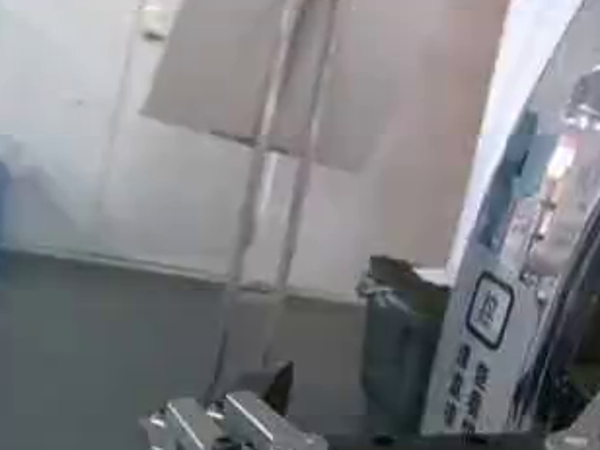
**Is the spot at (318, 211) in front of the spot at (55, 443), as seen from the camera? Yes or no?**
No

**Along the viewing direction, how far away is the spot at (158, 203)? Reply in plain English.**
The photo places the spot at (158, 203) at a depth of 3.24 metres.

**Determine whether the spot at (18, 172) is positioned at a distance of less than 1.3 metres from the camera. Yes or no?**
No

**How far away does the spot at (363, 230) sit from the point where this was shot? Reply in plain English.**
The spot at (363, 230) sits 3.23 metres from the camera.

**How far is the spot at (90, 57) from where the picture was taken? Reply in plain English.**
The range from the camera to the spot at (90, 57) is 3.00 metres.

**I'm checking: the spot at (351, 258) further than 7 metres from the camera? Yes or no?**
No

